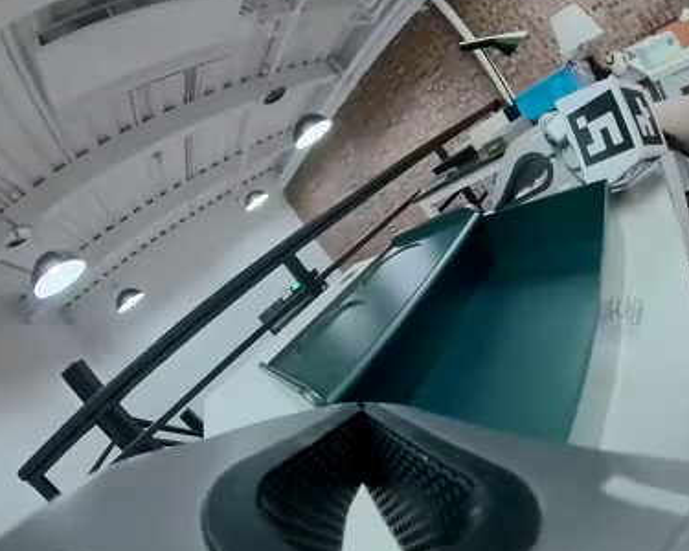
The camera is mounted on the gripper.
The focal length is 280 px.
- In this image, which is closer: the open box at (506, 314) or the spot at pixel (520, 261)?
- The open box at (506, 314).
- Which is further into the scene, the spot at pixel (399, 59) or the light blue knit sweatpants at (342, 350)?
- Light blue knit sweatpants not found.
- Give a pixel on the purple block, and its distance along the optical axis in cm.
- Purple block not found.
